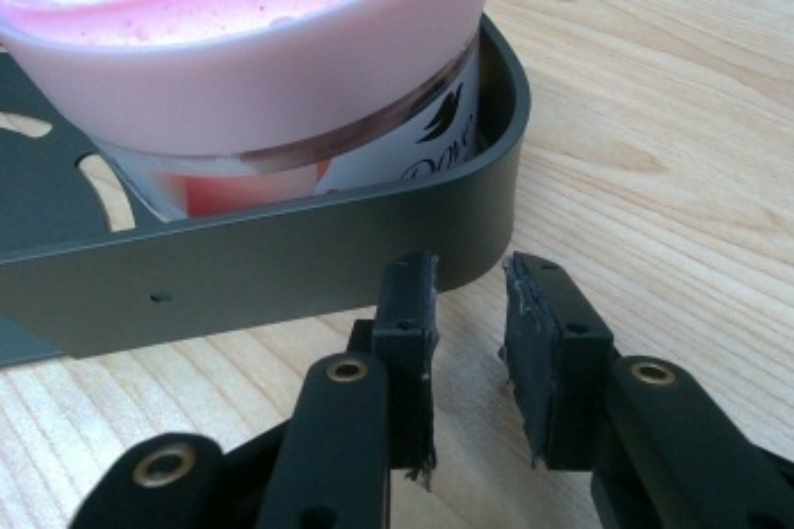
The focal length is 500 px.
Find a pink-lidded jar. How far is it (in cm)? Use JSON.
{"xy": [252, 103], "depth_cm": 7.5}
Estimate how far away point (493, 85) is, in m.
0.121
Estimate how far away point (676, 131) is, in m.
0.152
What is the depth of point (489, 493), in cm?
10.2
